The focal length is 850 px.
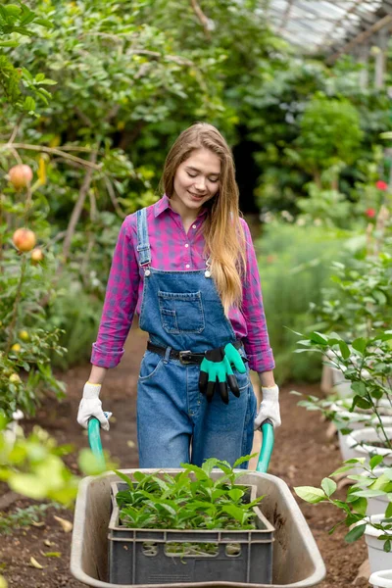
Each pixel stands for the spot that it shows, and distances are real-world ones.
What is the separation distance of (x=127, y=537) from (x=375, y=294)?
2050 mm

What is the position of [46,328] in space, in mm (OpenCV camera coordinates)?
(-762, 177, 4340)

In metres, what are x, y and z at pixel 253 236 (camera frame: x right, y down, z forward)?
(0.86, -0.86, 12.74)

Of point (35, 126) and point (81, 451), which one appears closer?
point (81, 451)

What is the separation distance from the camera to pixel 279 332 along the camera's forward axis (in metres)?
6.42

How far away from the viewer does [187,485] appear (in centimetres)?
177

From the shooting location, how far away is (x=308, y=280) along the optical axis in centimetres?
639

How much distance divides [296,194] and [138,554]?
11301 millimetres

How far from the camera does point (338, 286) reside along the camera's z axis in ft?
18.5

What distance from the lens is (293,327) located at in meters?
6.36

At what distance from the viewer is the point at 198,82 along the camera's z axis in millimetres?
5293

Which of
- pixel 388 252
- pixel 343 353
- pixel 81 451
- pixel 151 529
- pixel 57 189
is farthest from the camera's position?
pixel 388 252

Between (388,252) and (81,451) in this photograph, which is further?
(388,252)

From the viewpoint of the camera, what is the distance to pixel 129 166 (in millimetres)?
4180

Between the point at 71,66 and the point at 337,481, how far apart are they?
2252 millimetres

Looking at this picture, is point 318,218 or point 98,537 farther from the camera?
point 318,218

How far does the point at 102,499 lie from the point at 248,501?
0.33 meters

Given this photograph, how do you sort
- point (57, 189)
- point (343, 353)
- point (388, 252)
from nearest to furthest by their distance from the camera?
point (343, 353) → point (57, 189) → point (388, 252)

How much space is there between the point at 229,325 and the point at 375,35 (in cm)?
1076

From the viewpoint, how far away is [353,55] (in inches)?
555

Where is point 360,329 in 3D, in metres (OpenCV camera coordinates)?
(0.77, 0.17, 4.02)

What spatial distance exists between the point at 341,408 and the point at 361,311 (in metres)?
0.44

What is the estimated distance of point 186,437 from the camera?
245 centimetres
